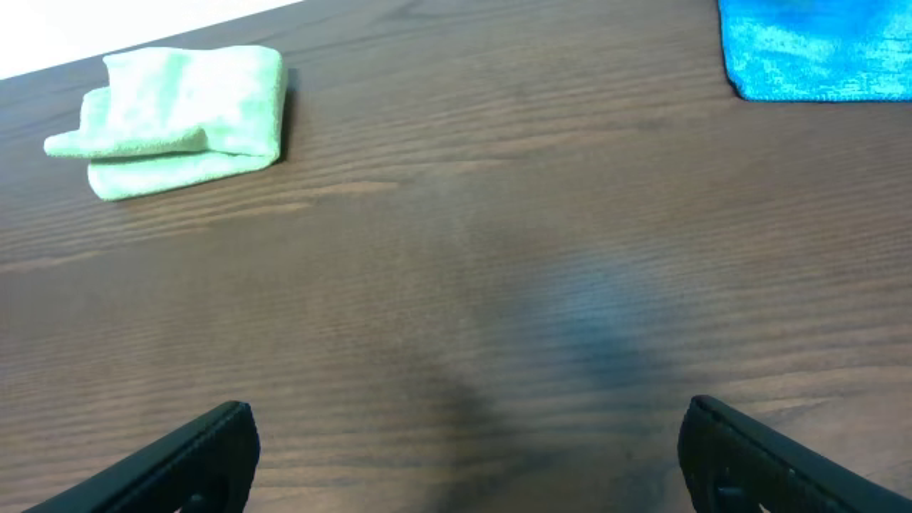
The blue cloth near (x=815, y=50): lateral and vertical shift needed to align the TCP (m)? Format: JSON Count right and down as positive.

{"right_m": 0.24, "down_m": -0.06}

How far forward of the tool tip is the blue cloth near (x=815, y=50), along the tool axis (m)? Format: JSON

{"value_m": 0.27}

